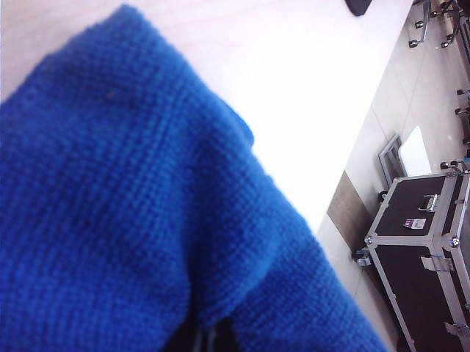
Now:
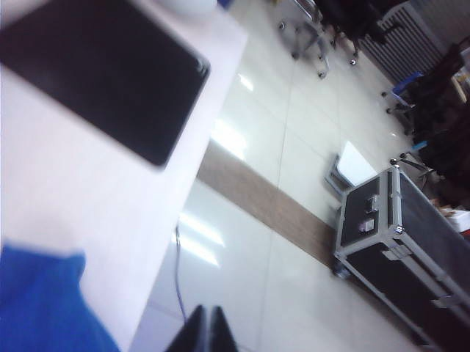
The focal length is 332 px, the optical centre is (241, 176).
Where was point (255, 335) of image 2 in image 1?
hidden
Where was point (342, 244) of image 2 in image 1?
[377, 231]
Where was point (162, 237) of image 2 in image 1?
[345, 139]
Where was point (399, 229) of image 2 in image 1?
[455, 242]
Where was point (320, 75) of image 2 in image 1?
[411, 42]
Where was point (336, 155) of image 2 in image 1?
[397, 137]
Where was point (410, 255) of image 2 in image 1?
[450, 271]
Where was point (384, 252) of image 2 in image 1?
[423, 258]
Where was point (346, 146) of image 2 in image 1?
[414, 131]
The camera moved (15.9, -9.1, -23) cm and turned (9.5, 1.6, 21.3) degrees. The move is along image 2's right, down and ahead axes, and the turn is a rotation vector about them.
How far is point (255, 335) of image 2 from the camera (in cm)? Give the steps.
Same point in image 1: hidden, so can't triangulate
Estimated depth ≈ 135.0 cm
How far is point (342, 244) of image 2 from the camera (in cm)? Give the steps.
Same point in image 1: (377, 231)
Lens distortion: small
With the camera's turn undone = (377, 231) rotated by (-9.5, -1.6, -21.3) degrees = (391, 234)
Disparity in x = 391 - 342 = 49 px
Pixels from centre = 391 - 241 = 150 px
Depth = (focal length · move right - pixels from centre · move ahead) / disparity = (332 · 15.9 - 150 · (-23)) / 49 = (5278.8 - (-3450)) / 49 = 8728.8 / 49 = 178.1 cm
